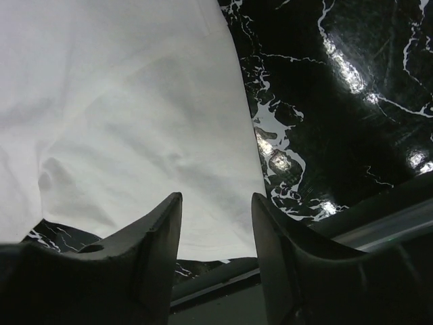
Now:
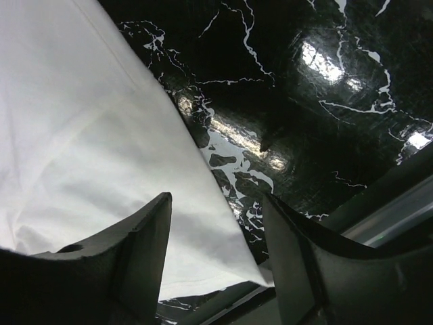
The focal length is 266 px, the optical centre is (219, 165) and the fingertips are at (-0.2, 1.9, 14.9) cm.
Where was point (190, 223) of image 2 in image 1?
[219, 185]
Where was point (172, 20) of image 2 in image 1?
out of view
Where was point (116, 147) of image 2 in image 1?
[169, 94]
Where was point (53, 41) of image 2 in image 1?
out of view
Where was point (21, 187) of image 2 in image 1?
[63, 117]
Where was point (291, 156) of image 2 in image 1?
[330, 143]
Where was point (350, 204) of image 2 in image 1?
[372, 201]
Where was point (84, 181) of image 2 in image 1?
[127, 123]
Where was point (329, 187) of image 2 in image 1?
[358, 181]
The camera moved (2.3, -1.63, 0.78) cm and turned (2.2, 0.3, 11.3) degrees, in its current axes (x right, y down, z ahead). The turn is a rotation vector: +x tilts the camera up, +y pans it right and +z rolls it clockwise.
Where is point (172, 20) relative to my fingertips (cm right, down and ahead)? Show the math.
Match in image 1: out of view, so can't triangulate
Depth by eye: about 13.0 cm
Right of the camera = (x - centre x) * depth / focal length = (172 - 219) * 13.0 / 266 = -2.3 cm
Down from the camera = (y - centre y) * depth / focal length = (20 - 165) * 13.0 / 266 = -7.1 cm
From the fingertips = (right, down, depth) - fingertips = (-2.3, -7.1, 13.0) - (-0.2, 1.9, 14.9) = (-2.1, -9.0, -1.9) cm
Is that point where the fingertips would close? no
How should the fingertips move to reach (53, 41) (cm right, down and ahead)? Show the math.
Match in image 1: out of view, so can't triangulate
Depth by eye: about 14.1 cm
Right of the camera: about -8.9 cm
Down from the camera: about -6.7 cm
From the fingertips = (right, down, depth) - fingertips = (-8.9, -6.7, 14.1) - (-0.2, 1.9, 14.9) = (-8.7, -8.6, -0.8) cm
Is that point where the fingertips would close? no
